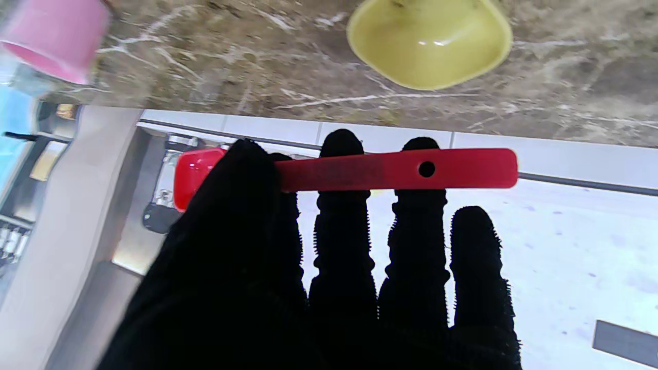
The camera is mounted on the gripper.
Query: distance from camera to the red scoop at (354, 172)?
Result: The camera is 0.099 metres from the red scoop at (354, 172).
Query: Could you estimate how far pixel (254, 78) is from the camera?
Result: 0.366 metres or so.
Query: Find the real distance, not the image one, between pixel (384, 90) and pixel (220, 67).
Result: Somewhere around 0.209 metres.
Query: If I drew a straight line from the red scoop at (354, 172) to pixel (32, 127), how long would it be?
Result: Around 1.129 metres.
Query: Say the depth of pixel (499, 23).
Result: Roughly 0.163 metres from the viewpoint.
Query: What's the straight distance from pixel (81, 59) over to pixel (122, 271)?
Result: 0.518 metres
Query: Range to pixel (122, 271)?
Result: Roughly 0.620 metres from the viewpoint.
